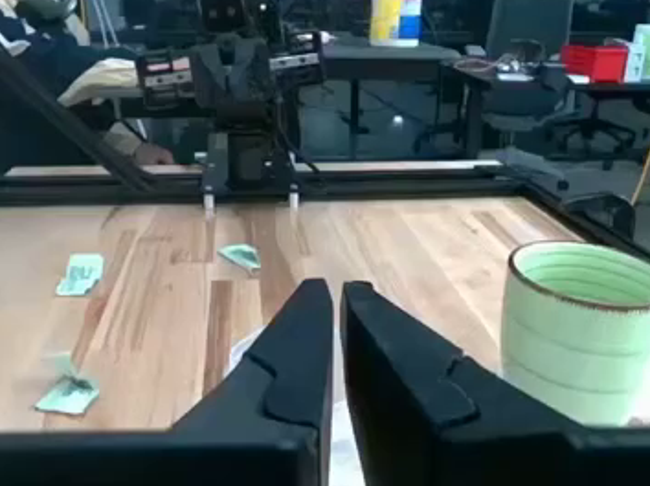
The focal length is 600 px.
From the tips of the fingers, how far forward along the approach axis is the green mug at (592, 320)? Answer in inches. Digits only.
6.6
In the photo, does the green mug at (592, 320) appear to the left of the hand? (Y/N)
N
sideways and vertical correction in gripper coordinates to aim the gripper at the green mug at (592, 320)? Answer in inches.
right: 5.7 / down: 4.2
